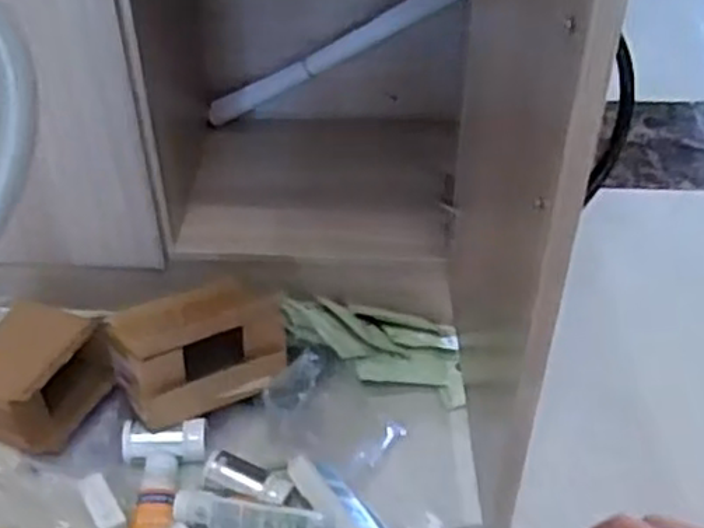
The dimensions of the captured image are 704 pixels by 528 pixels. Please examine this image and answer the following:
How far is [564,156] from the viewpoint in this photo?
1.758 feet

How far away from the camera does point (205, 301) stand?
1.12 m

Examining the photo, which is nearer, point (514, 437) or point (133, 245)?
point (514, 437)

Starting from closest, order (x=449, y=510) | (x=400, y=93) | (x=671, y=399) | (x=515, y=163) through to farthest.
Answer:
(x=515, y=163) < (x=449, y=510) < (x=671, y=399) < (x=400, y=93)

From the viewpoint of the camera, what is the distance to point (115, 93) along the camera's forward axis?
941 mm

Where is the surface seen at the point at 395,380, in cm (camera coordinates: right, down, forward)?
(5.1, 14.3, 110.1)

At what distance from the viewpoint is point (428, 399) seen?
1.10 meters

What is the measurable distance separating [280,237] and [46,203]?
0.32 m

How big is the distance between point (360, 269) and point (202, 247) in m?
0.21

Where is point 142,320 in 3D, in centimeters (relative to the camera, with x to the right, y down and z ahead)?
(-25.8, 6.8, 106.7)

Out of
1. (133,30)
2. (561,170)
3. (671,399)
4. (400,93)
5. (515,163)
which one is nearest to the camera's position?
(561,170)

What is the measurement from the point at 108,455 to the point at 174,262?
0.26m

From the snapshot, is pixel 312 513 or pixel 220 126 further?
pixel 220 126

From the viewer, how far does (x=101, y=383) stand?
3.543 ft

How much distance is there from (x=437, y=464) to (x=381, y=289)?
250 millimetres

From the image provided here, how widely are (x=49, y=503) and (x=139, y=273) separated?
32.9 cm

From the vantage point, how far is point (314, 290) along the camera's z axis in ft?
3.89

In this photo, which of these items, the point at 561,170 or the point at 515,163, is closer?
the point at 561,170

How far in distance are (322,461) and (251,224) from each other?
37.0 cm

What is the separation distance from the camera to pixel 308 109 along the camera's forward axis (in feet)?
4.46

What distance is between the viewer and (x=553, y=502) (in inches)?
39.99

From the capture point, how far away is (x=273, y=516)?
3.078 ft

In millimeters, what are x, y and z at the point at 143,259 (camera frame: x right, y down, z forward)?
(-264, -5, 1101)
